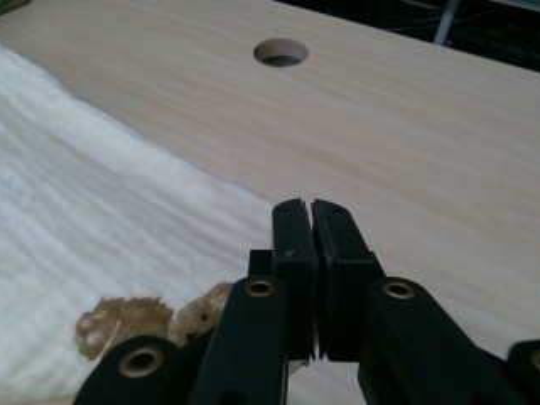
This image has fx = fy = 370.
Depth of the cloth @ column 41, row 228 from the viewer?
17.3 centimetres
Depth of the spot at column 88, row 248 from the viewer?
17.0 centimetres
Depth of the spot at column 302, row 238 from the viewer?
8.5 centimetres
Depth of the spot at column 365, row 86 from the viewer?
29.2 centimetres
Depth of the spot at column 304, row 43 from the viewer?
33.3 centimetres
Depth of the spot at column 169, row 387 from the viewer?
5.2 centimetres
